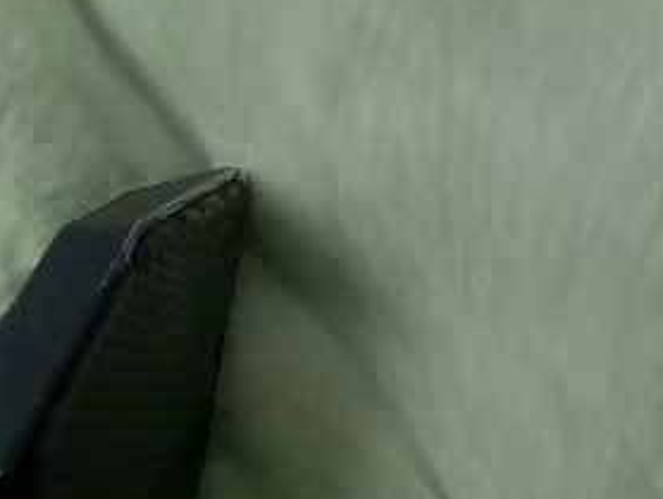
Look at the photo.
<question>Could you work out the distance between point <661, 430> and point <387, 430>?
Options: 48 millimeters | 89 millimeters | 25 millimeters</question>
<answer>25 millimeters</answer>
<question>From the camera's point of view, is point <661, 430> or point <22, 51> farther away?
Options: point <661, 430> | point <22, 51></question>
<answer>point <22, 51></answer>
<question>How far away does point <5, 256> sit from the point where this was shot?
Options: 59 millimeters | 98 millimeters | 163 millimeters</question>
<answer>98 millimeters</answer>
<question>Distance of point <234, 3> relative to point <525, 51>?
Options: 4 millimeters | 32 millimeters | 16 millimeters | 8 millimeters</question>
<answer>32 millimeters</answer>
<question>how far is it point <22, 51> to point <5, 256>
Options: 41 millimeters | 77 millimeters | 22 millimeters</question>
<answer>22 millimeters</answer>
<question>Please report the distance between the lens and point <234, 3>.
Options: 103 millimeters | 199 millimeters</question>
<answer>103 millimeters</answer>
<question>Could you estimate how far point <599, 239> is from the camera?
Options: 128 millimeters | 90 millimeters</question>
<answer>90 millimeters</answer>
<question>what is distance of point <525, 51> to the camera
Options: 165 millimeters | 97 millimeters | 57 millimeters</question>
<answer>97 millimeters</answer>
